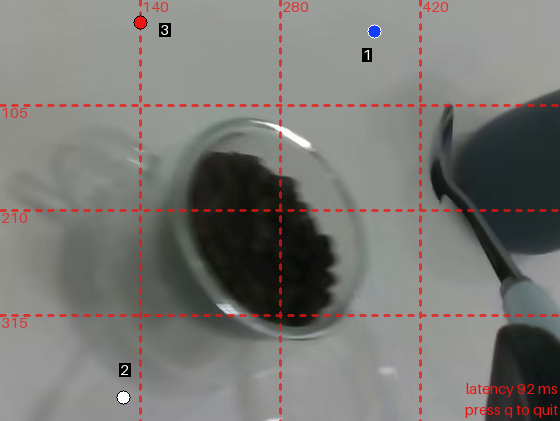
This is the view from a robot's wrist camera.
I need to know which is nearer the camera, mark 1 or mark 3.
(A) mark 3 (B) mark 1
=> (A)
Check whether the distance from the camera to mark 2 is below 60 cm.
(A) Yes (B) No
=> (A)
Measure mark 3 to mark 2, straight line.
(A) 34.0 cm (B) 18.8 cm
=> (B)
